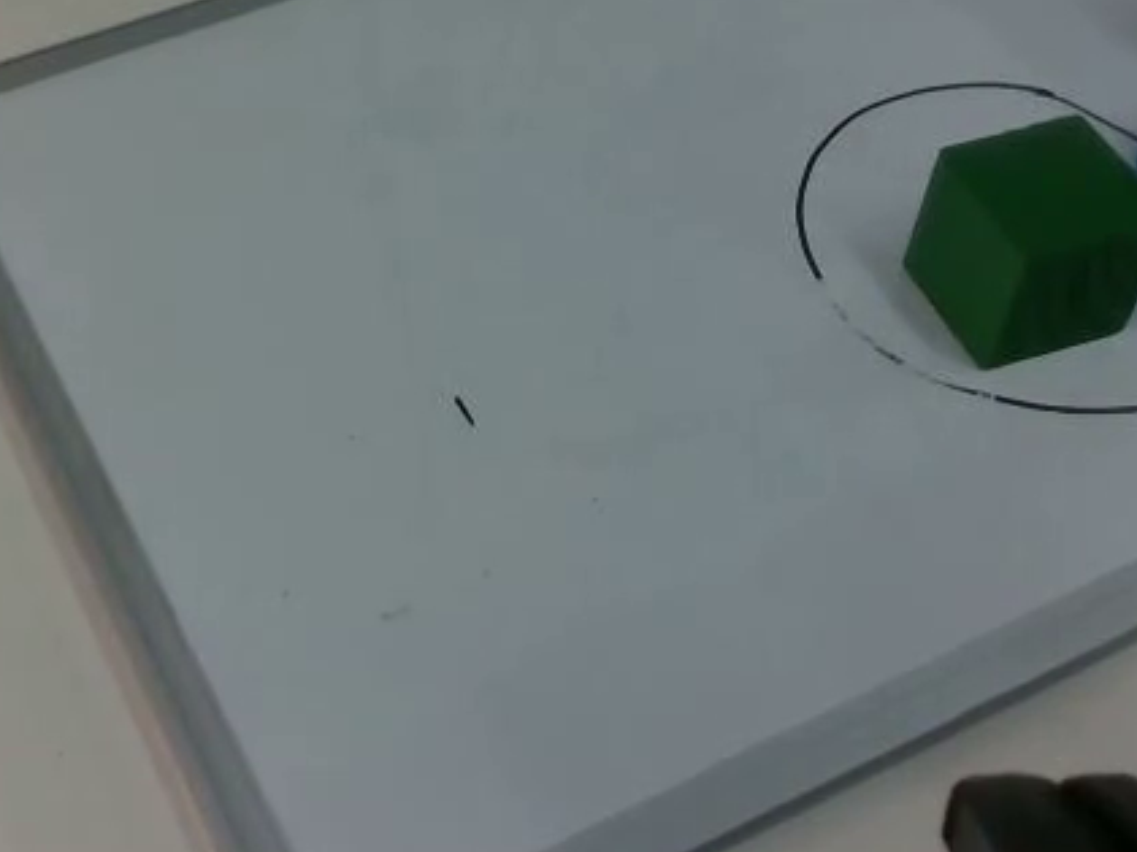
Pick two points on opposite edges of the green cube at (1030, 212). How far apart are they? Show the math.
Actual span ≈ 6.6 cm
Endpoints: (1009, 134), (1066, 346)
Span in the image = √((1066 − 1009)² + (346 − 134)²) = 220 px
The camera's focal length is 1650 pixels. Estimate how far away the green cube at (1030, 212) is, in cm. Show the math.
Distance from the camera = focal length × actual span / span in the image = 1650 × 6.6 / 220 = 49.5 cm
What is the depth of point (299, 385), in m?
0.519
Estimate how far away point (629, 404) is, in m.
0.507
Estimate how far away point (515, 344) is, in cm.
52.6
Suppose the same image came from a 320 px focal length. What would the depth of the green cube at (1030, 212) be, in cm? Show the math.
Distance from the camera = focal length × actual span / span in the image = 320 × 6.6 / 220 = 9.6 cm
